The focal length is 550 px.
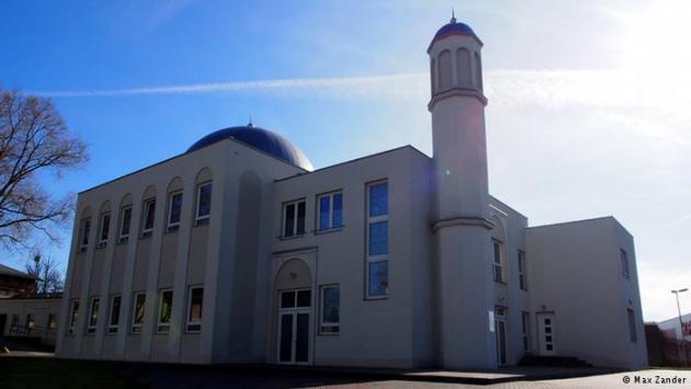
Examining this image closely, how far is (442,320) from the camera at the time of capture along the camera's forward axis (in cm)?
1697

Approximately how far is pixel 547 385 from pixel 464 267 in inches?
218

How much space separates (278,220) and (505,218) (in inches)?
395

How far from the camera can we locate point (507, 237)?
23.6 meters

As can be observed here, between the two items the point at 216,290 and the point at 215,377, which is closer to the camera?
the point at 215,377

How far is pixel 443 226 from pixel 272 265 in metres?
6.62

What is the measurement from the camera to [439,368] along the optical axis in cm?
1620

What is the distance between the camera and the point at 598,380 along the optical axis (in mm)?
13914

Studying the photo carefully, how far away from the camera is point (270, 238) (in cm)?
2058

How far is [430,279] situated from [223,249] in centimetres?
709

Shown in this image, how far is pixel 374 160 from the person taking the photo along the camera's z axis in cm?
1856

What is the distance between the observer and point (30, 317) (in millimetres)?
39406

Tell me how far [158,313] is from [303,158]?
990 cm

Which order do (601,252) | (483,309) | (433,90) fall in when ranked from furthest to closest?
(601,252) > (433,90) > (483,309)

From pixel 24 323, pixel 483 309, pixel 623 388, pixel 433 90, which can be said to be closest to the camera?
pixel 623 388

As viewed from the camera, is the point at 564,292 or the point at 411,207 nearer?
the point at 411,207

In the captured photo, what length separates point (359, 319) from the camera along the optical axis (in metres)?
17.1

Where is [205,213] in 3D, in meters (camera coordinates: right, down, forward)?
(-5.18, 0.69, 20.23)

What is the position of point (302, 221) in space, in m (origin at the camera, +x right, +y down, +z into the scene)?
(-1.60, 1.01, 20.19)

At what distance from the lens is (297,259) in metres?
19.5

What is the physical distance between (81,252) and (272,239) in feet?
37.2

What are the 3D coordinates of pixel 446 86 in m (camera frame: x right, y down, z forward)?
(3.55, -3.80, 19.11)

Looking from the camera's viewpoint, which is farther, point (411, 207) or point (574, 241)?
point (574, 241)
